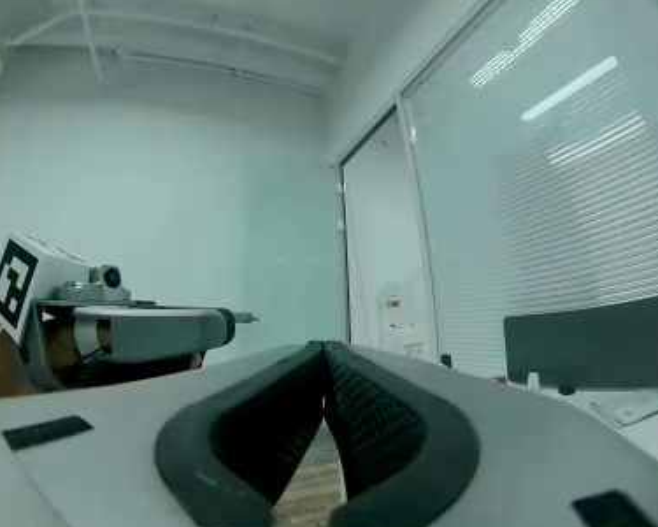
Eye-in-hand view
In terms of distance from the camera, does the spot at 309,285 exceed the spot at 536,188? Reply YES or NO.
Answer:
YES.
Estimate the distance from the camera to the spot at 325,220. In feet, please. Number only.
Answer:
7
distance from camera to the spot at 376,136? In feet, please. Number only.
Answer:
6
